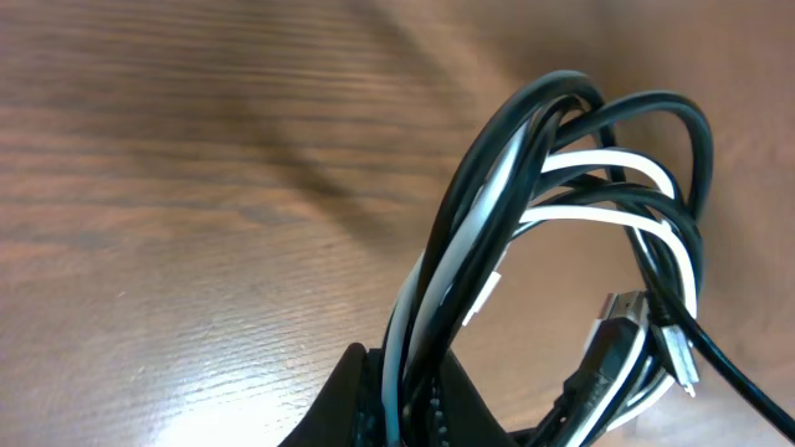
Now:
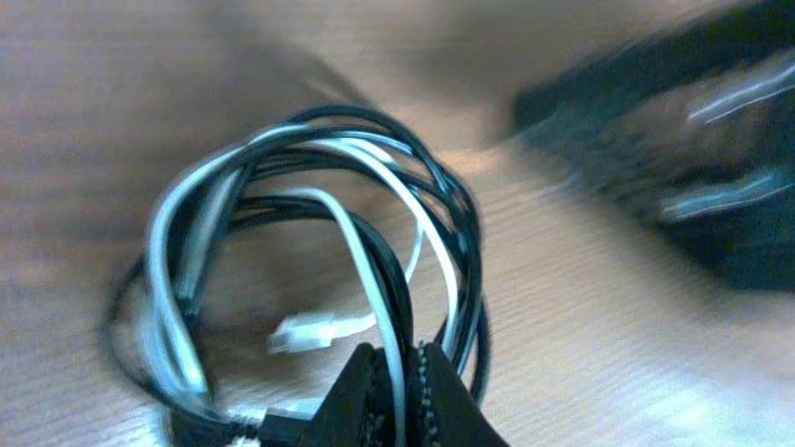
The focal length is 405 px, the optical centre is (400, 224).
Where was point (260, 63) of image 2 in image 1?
[422, 96]
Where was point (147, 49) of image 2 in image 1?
[362, 81]
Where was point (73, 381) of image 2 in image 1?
[314, 277]
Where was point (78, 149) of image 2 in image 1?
[324, 140]
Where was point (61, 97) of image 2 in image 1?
[317, 108]
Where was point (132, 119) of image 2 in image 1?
[351, 125]
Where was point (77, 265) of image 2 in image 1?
[319, 209]
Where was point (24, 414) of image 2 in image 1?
[291, 291]
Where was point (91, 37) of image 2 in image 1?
[334, 72]
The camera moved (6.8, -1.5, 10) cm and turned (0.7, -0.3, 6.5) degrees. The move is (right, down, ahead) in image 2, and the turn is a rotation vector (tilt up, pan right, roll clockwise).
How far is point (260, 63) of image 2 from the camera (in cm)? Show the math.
Match in image 1: (422, 96)
Lens distortion: small
Corrected for the turn = (422, 96) rotated by (-0.7, 0.3, -6.5) degrees = (410, 100)
Parallax in x = 410 - 260 = 150 px
Pixels from centre = 410 - 400 = 10 px
Depth = (focal length × move right - pixels from centre × move ahead) / parallax = (405 × 6.8 - 10 × 10) / 150 = (2754 - 100) / 150 = 2654 / 150 = 17.7 cm
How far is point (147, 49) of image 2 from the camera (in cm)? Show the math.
Match in image 1: (362, 81)
Lens distortion: small
Corrected for the turn = (362, 81) rotated by (-0.7, 0.3, -6.5) degrees = (349, 92)
Parallax in x = 349 - 147 = 202 px
Pixels from centre = 349 - 400 = -51 px
Depth = (focal length × move right - pixels from centre × move ahead) / parallax = (405 × 6.8 - (-51) × 10) / 202 = (2754 - (-510)) / 202 = 3264 / 202 = 16.2 cm
